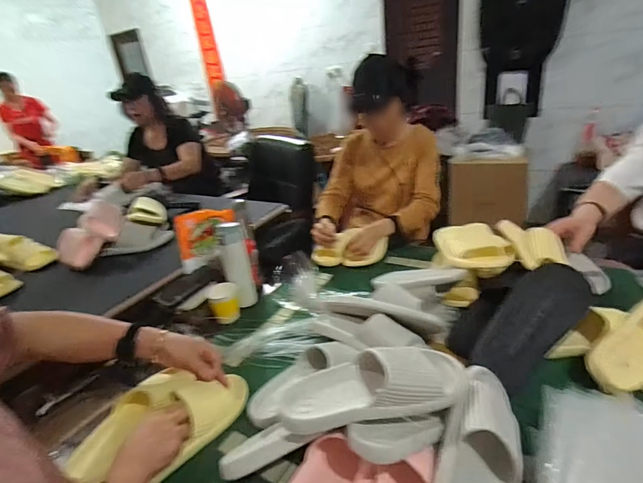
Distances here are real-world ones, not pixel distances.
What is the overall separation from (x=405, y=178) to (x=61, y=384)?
3.443 ft

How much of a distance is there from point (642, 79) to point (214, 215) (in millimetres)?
2012

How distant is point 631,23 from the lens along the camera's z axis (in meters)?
1.681

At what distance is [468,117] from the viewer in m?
2.215

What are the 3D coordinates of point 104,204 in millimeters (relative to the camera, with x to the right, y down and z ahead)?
(-674, -113, 1160)

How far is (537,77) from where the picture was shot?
198.4 cm

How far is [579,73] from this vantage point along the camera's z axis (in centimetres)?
186.5

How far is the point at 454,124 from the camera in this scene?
227.3 centimetres

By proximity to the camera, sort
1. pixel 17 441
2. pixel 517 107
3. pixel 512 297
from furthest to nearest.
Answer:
pixel 517 107 → pixel 512 297 → pixel 17 441

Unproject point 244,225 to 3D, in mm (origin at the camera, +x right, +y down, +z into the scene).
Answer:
(-219, -46, 1069)

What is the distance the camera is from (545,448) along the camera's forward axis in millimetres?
476

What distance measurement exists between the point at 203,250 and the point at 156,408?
0.443 meters

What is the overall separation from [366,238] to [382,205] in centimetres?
30.3

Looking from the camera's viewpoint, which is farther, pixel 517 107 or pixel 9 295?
pixel 517 107

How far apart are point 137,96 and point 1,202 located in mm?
762

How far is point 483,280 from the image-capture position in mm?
828

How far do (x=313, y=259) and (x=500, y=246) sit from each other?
51.6cm

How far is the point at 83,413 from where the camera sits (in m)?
0.742

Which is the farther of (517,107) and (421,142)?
(517,107)

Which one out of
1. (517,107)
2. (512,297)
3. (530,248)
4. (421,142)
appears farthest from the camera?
(517,107)

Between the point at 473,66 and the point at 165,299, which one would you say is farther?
the point at 473,66

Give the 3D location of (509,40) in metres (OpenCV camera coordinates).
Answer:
(0.994, -1.059, 1.978)

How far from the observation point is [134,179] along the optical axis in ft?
5.200
